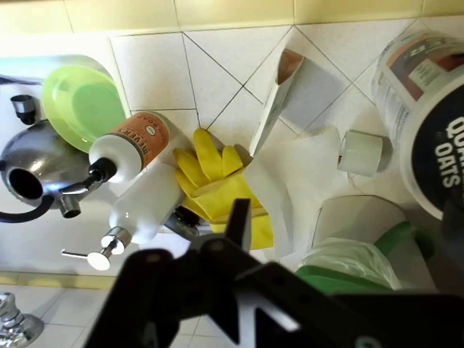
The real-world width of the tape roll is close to 54 mm.
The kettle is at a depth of 714 mm.
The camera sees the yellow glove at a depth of 538 mm.
